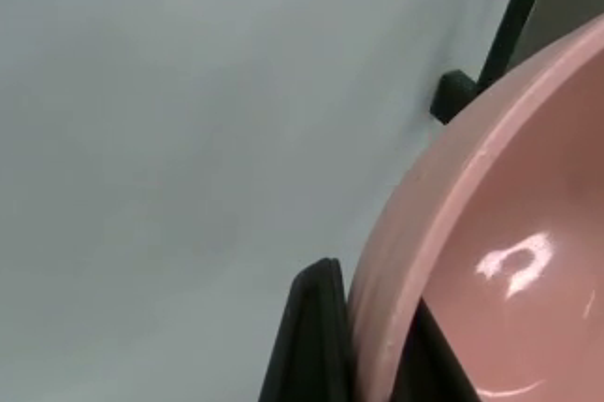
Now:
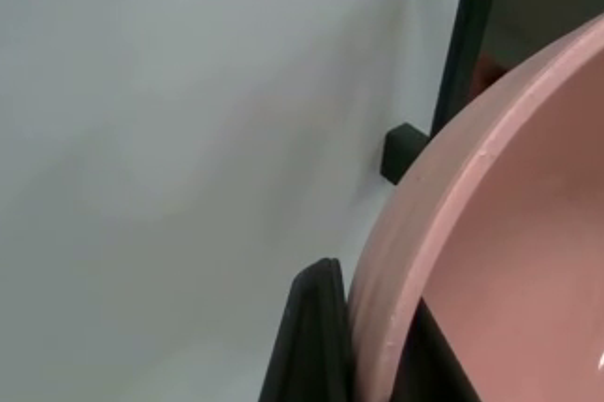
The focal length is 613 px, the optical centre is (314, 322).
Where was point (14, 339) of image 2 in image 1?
[146, 140]
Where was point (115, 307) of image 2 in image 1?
[220, 140]
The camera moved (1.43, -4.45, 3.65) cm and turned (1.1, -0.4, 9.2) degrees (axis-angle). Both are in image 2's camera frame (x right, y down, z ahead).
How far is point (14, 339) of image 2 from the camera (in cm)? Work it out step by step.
Match in image 1: (146, 140)
Lens distortion: small
Without the rotation = (146, 140) rotated by (-1.1, 0.4, -9.2) degrees = (126, 182)
Shift in y = 182 − 339 = -157 px
Pixels from centre = 182 − 322 = -140 px
Depth = (focal length × move down − pixels from centre × move ahead) ÷ shift = (613 × (-4.45) − (-140) × 3.65) ÷ (-157) = (-2727.85 − (-511)) ÷ (-157) = -2216.85 ÷ (-157) = 14.1 cm
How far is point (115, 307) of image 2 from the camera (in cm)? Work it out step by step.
Match in image 1: (220, 140)
Lens distortion: small
Without the rotation = (220, 140) rotated by (-1.1, 0.4, -9.2) degrees = (198, 170)
Shift in y = 170 − 307 = -137 px
Pixels from centre = 170 − 322 = -152 px
Depth = (focal length × move down − pixels from centre × move ahead) ÷ shift = (613 × (-4.45) − (-152) × 3.65) ÷ (-137) = (-2727.85 − (-554.8)) ÷ (-137) = -2173.05 ÷ (-137) = 15.9 cm
